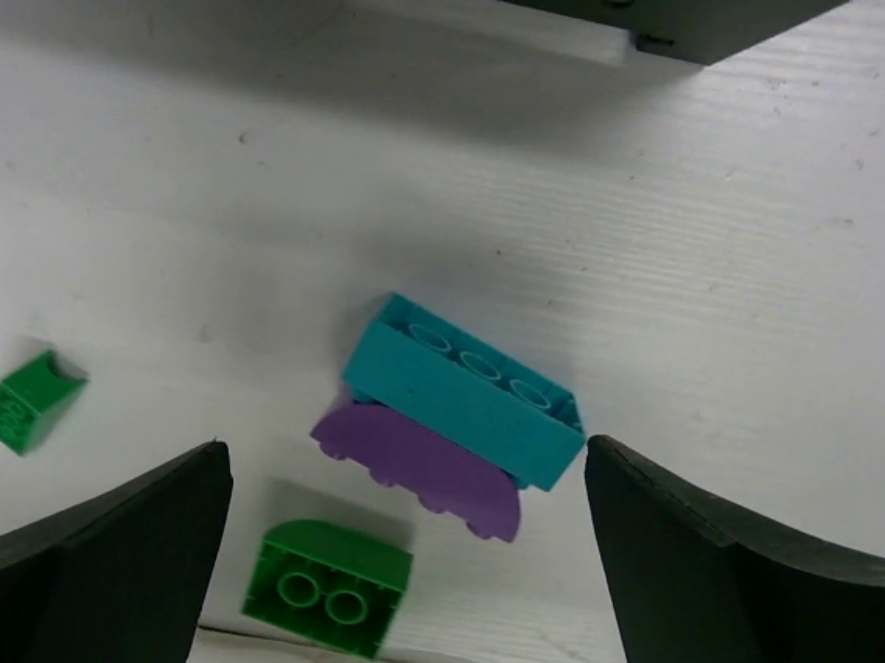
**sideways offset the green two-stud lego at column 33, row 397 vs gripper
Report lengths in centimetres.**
Left by 11.5 centimetres.

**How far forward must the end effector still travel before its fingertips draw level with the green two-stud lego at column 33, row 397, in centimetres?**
Roughly 3.3 centimetres.

